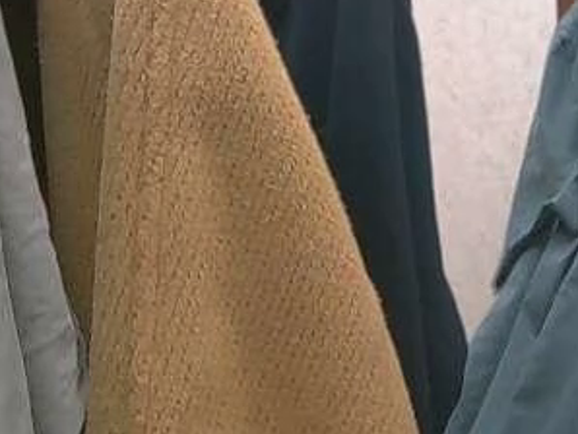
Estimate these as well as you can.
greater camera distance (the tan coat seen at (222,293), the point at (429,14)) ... The point at (429,14).
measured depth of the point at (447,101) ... 1795 mm.
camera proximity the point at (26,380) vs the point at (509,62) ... The point at (26,380).
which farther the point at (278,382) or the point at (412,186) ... The point at (412,186).
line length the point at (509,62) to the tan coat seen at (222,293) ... 1544 mm.
